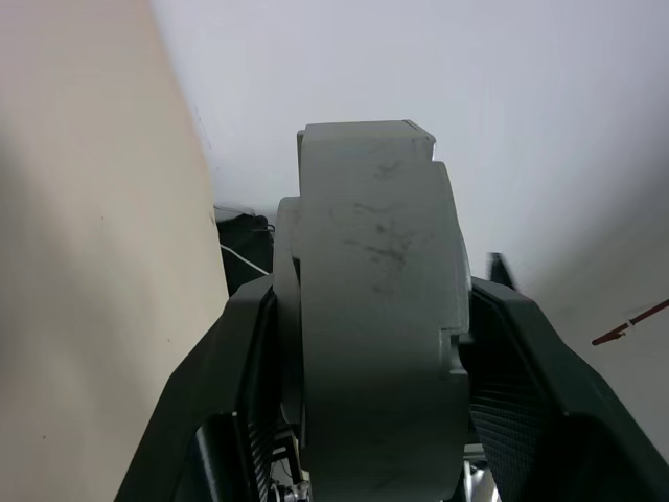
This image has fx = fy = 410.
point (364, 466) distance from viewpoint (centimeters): 7.4
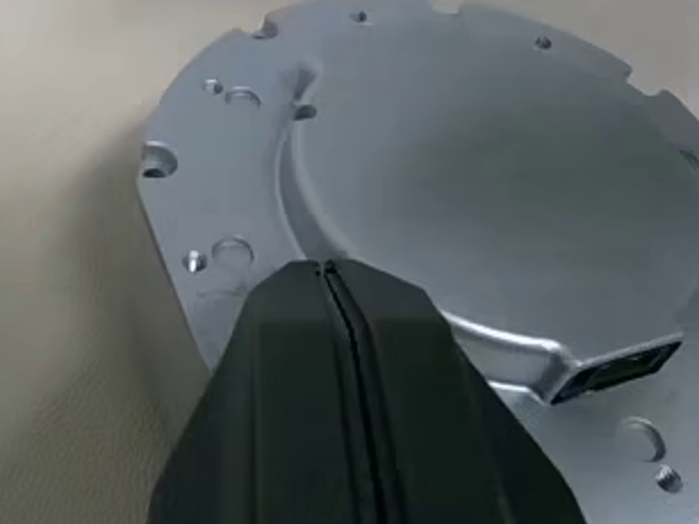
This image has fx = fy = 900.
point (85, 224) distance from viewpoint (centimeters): 14.7
